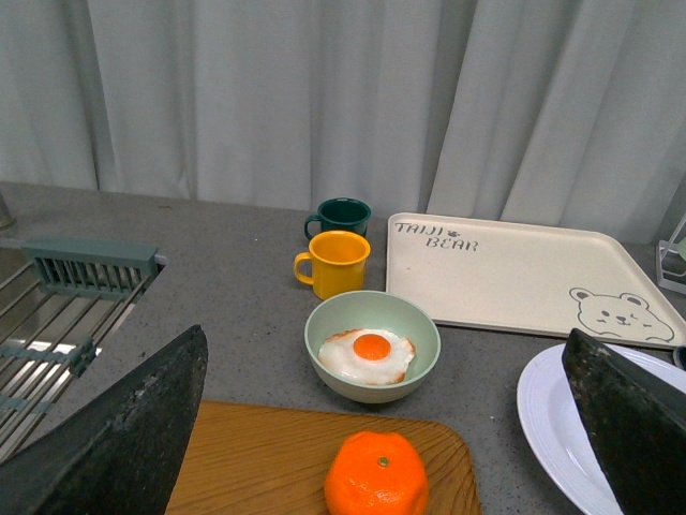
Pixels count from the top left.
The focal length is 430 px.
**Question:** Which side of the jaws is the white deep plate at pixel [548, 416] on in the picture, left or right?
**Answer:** right

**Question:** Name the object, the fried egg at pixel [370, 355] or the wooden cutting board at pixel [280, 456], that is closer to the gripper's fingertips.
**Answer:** wooden cutting board

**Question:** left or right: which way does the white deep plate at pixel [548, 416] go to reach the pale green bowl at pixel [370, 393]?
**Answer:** left

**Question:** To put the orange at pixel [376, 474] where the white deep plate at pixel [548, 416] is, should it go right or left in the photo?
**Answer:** right

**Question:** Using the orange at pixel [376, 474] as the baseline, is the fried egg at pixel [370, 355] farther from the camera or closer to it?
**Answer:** farther

